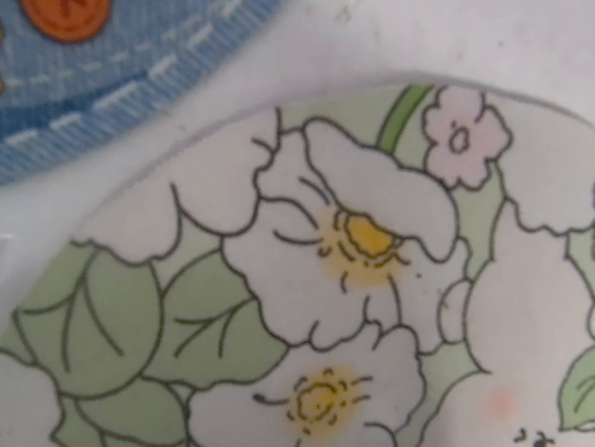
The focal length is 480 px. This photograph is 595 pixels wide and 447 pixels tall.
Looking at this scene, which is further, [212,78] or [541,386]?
[541,386]

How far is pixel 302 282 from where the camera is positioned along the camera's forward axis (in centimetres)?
8.1

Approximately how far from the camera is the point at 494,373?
96 millimetres

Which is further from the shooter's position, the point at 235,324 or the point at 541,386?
the point at 541,386

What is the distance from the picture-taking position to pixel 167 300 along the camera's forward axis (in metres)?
0.076

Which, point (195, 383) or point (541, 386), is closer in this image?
point (195, 383)

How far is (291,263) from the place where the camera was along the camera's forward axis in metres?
0.080

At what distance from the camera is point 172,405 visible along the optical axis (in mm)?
78

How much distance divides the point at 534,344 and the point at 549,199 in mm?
27

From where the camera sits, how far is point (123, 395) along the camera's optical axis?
7.6 centimetres

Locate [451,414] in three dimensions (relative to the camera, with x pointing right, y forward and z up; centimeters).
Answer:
(3.1, 9.5, -3.6)

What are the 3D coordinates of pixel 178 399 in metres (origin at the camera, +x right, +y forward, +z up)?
(-0.021, 0.078, -0.029)

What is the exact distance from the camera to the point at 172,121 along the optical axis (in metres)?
0.073

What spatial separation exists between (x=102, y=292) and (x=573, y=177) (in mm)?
85

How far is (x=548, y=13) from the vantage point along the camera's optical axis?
8.7 centimetres

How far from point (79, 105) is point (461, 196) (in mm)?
63

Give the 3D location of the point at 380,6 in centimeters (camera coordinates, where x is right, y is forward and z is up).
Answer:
(1.2, 7.9, 3.0)

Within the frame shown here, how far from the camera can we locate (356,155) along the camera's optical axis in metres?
0.080

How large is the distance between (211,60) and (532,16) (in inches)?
2.08

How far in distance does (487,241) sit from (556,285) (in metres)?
0.019
